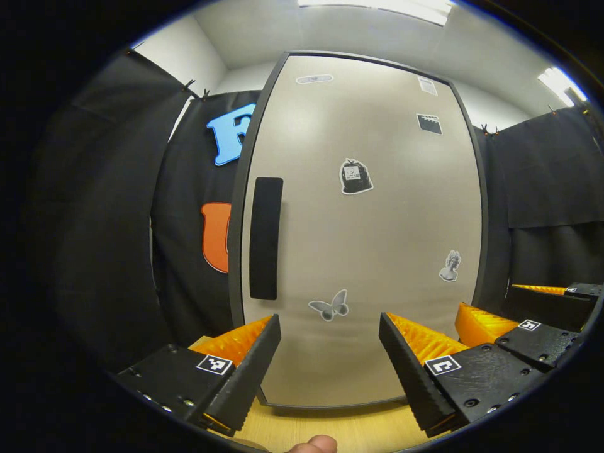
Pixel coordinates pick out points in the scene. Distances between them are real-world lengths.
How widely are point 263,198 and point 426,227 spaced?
0.212 m

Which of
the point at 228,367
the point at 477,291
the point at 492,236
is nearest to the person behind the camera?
the point at 228,367

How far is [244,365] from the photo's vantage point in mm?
76

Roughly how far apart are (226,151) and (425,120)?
0.722 meters

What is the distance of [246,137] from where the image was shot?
0.790 ft

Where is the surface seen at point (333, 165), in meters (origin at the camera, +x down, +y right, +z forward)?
(-0.088, 0.037, 0.242)

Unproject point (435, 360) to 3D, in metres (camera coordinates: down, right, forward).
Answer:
(0.072, 0.058, 0.058)

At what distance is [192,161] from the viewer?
0.725m

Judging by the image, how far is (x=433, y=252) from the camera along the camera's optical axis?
0.753 ft

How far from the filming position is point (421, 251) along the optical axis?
0.756ft

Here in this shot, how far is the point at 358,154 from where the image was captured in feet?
0.793

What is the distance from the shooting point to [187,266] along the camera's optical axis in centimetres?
67.3

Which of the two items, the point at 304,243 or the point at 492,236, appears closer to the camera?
the point at 304,243

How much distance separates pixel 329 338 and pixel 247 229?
7.61 inches

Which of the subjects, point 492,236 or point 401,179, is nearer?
point 401,179

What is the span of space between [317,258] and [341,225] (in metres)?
0.053

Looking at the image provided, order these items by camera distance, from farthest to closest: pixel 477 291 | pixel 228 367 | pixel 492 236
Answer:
pixel 492 236
pixel 477 291
pixel 228 367

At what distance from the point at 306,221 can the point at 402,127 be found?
8.57 inches

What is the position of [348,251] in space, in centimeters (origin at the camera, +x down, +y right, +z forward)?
(3.4, 5.6, 23.4)

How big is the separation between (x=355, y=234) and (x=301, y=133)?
0.555ft

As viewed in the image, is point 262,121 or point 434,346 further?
point 262,121

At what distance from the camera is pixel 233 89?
31.07 inches

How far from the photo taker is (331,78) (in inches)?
9.99
